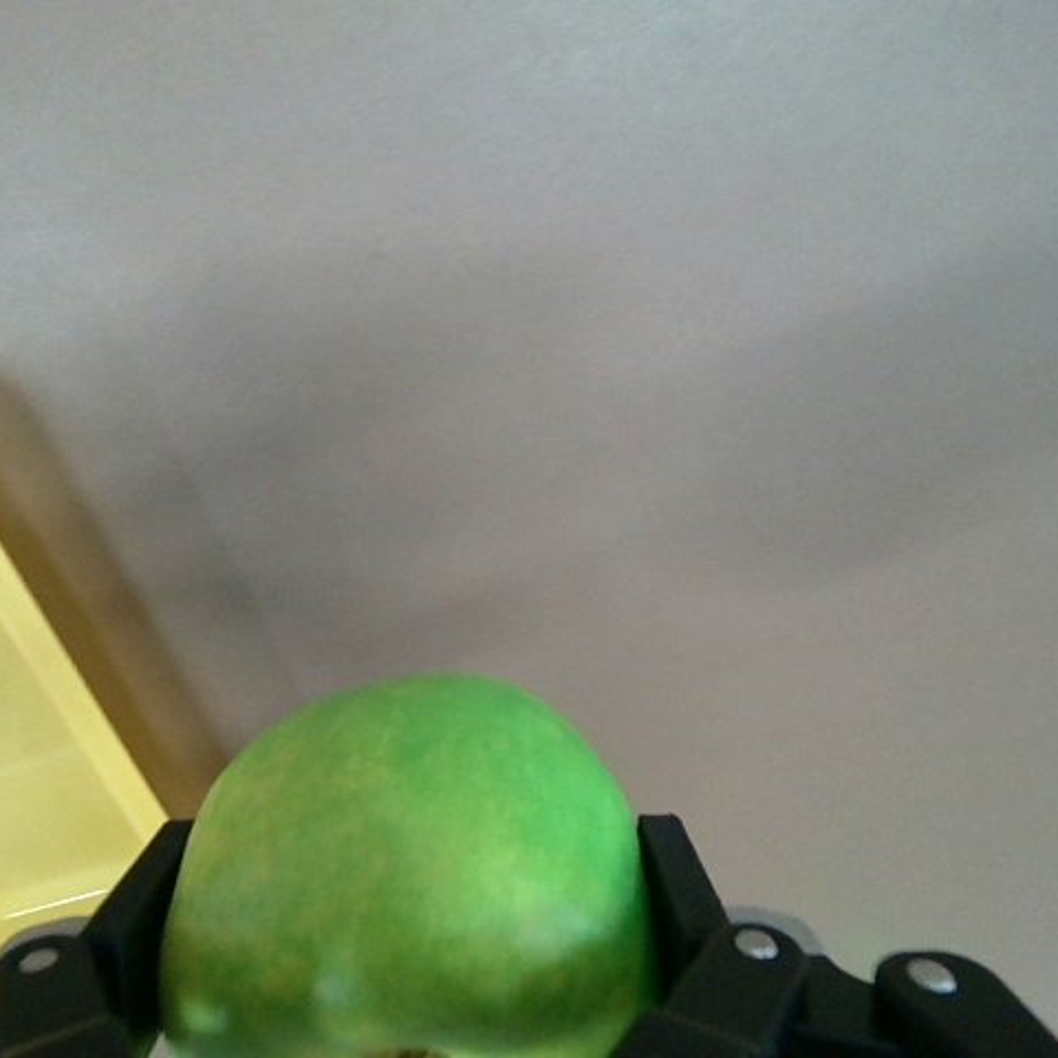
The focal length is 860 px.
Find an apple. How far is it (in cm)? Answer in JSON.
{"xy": [413, 865], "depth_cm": 11.5}
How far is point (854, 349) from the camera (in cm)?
28.5
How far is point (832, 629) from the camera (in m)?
0.328
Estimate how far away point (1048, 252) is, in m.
0.273
